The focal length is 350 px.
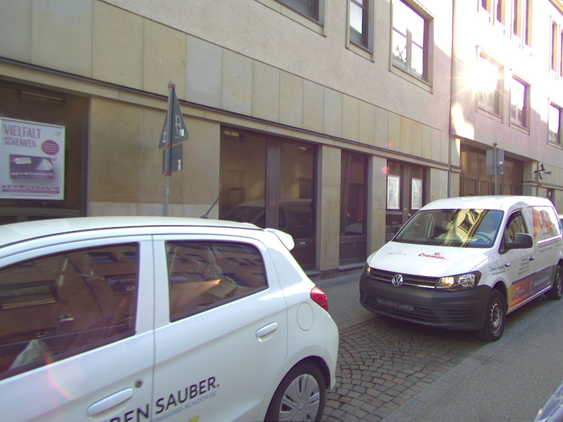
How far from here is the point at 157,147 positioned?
16.2 ft

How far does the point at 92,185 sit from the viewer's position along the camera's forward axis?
14.6ft

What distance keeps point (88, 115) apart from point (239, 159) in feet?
7.56

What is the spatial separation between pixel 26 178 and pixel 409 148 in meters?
8.44

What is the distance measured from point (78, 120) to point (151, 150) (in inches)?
35.9

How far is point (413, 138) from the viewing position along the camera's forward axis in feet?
31.3

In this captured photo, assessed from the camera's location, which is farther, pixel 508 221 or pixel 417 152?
pixel 417 152

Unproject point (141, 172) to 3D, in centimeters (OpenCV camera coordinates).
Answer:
(-190, -51, 484)

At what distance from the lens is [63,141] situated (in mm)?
4355

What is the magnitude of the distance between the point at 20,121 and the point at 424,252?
5081 mm

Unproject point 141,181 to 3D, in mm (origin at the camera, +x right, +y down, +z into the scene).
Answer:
(-1899, -386, 4832)

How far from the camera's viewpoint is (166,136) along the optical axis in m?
4.68

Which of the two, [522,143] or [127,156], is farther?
[522,143]

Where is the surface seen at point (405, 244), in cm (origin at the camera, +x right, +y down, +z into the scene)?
(177, 46, 489)

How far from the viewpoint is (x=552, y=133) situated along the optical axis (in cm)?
1708

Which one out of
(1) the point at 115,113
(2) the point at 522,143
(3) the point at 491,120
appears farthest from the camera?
(2) the point at 522,143

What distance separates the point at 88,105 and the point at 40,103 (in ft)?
1.62

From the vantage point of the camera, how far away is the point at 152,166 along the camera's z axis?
16.1 feet

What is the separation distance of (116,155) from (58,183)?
73 cm

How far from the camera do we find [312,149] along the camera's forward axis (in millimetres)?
7185

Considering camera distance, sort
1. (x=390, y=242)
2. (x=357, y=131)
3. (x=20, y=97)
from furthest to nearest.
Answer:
(x=357, y=131) → (x=390, y=242) → (x=20, y=97)

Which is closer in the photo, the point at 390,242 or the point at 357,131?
the point at 390,242

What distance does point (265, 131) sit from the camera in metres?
6.28
